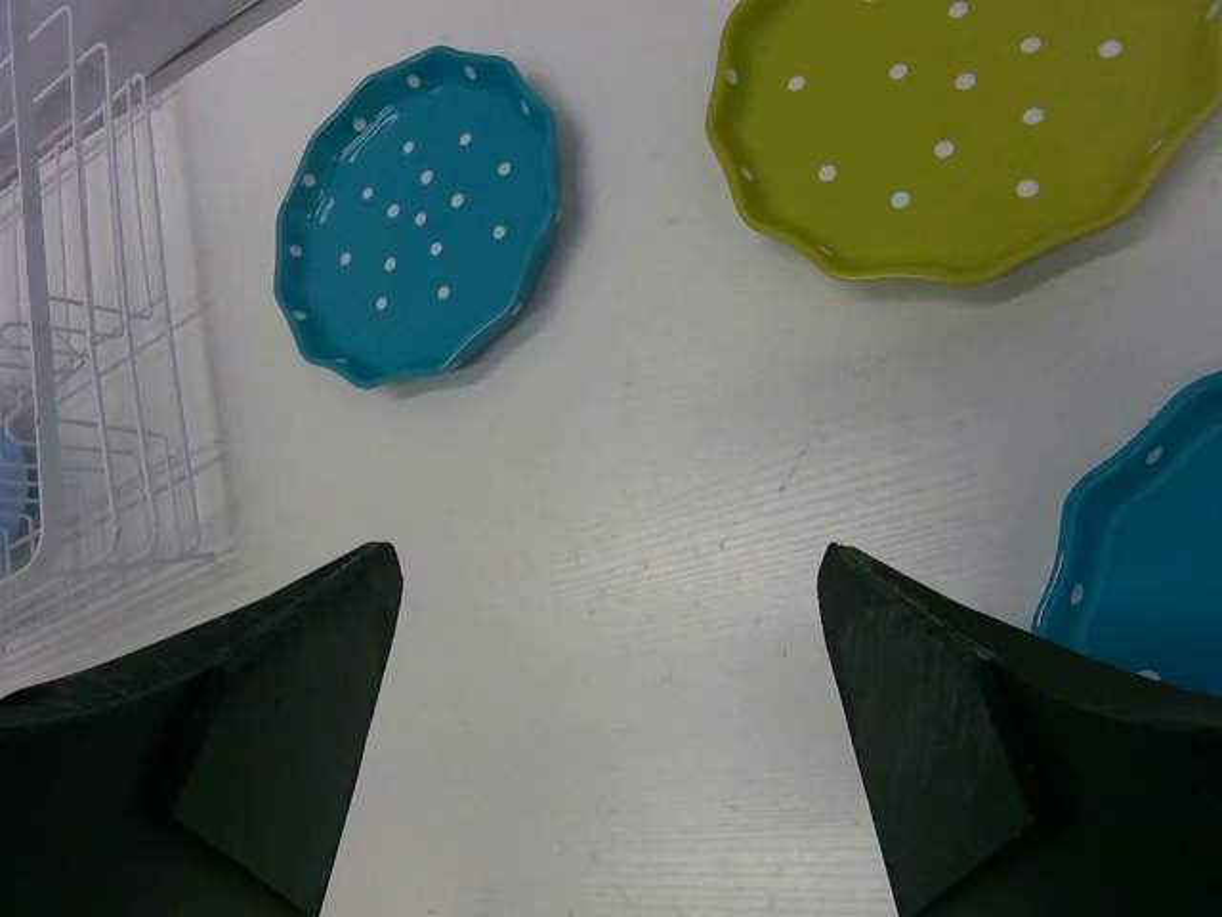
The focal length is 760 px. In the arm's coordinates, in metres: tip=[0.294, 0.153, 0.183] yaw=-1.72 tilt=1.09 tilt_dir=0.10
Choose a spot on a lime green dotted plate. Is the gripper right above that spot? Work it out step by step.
Lime green dotted plate: pixel (902, 138)
Where the gripper would land: (800, 577)
Gap right in the image ≈ 0.055 m
Gap up in the image ≈ 0.181 m
Image right, in the arm's axes = (cos(yaw), sin(yaw)) = (cos(-1.72), sin(-1.72)) = (-0.149, -0.989)
Image up, in the arm's axes = (-sin(yaw), cos(yaw)) = (0.989, -0.149)
Move = gap right × image right + gap up × image up = 0.055 × (-0.149, -0.989) + 0.181 × (0.989, -0.149) = (0.171, -0.081) m
Goal = tip + move = (0.294, 0.153) + (0.171, -0.081) = (0.465, 0.072) m
Length of the move = √(0.171² + (-0.081)²) = 0.189 m
Lined up (within 0.02 m)? 0.189 ≥ 0.02, so no
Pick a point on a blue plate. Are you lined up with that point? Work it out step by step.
Blue plate: pixel (417, 220)
Where the gripper would land: (800, 577)
Gap right in the image ≈ -0.201 m
Gap up in the image ≈ 0.201 m
Image right, in the arm's axes = (cos(yaw), sin(yaw)) = (cos(-1.72), sin(-1.72)) = (-0.149, -0.989)
Image up, in the arm's axes = (-sin(yaw), cos(yaw)) = (0.989, -0.149)
Move = gap right × image right + gap up × image up = -0.201 × (-0.149, -0.989) + 0.201 × (0.989, -0.149) = (0.229, 0.169) m
Goal = tip + move = (0.294, 0.153) + (0.229, 0.169) = (0.523, 0.322) m
Length of the move = √(0.229² + 0.169²) = 0.285 m
Lined up (within 0.02 m)? 0.285 ≥ 0.02, so no
